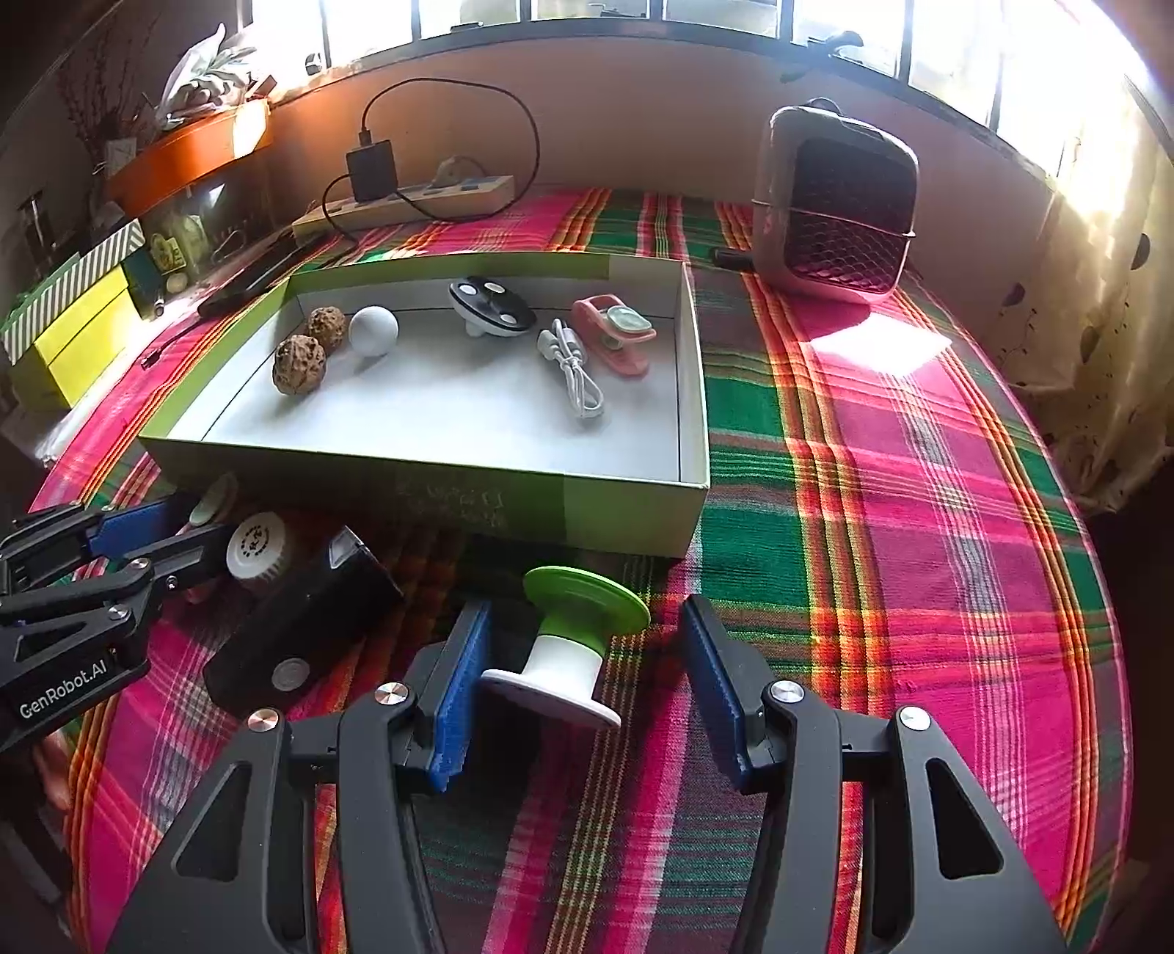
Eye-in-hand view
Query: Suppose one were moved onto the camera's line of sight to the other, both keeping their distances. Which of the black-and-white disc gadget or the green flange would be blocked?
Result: the black-and-white disc gadget
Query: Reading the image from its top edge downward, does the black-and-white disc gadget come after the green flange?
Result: no
